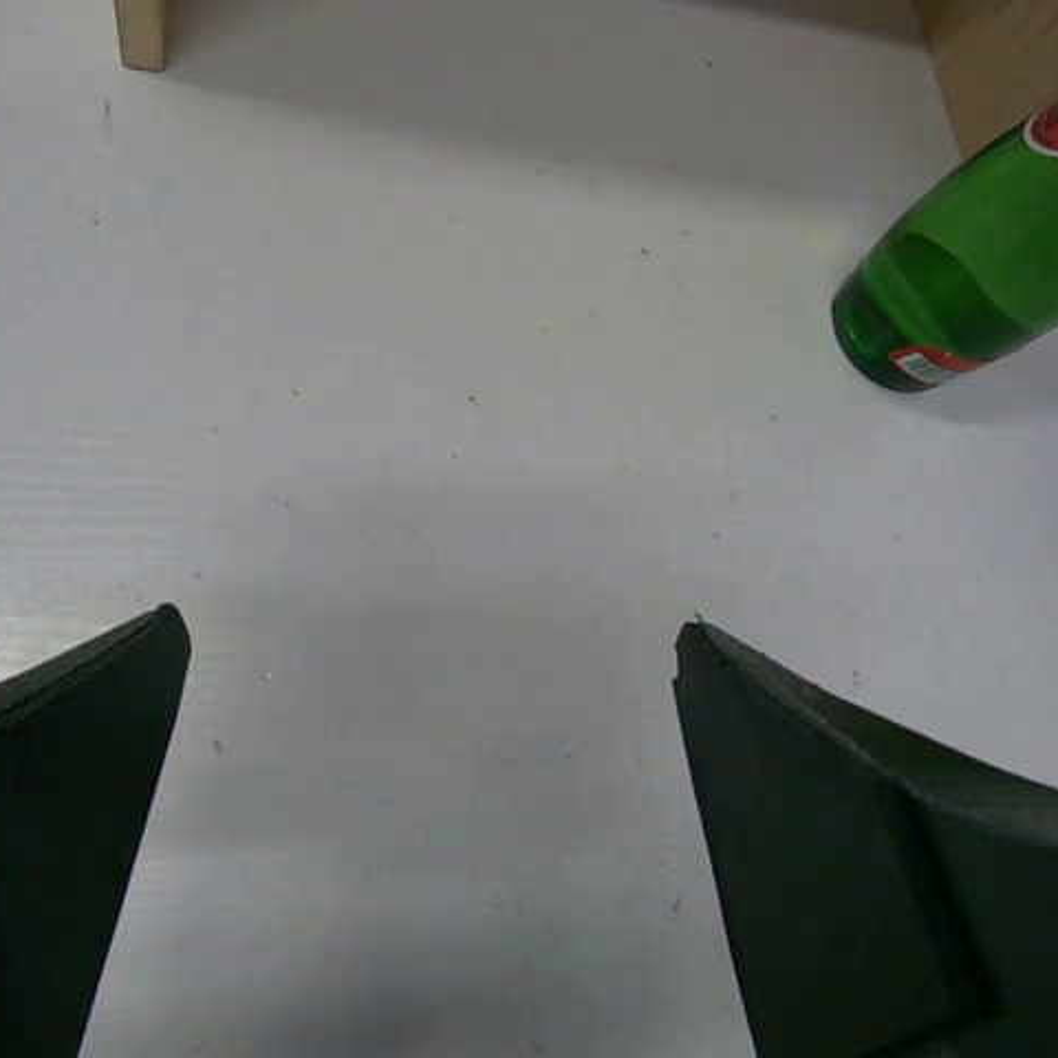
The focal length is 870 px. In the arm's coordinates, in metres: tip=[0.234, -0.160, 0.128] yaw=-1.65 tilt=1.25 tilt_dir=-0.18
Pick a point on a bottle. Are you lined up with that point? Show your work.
Bottle: pixel (1006, 232)
Going straight down, the gripper lands at: (326, 726)
Offset right in the image ~ 0.202 m
Offset up in the image ~ 0.160 m
Image right, in the arm's axes = (cos(yaw), sin(yaw)) = (cos(-1.65), sin(-1.65)) = (-0.079, -0.997)
Image up, in the arm's axes = (-sin(yaw), cos(yaw)) = (0.997, -0.079)
Move = offset right * image right + offset up * image up = 0.202 * (-0.079, -0.997) + 0.160 * (0.997, -0.079) = (0.144, -0.214) m
Goal = tip + move = (0.234, -0.160) + (0.144, -0.214) = (0.378, -0.374) m
Length of the move = sqrt(0.144**2 + (-0.214)**2) = 0.258 m
Lined up (within 0.02 m)? 0.258 >= 0.02, so no
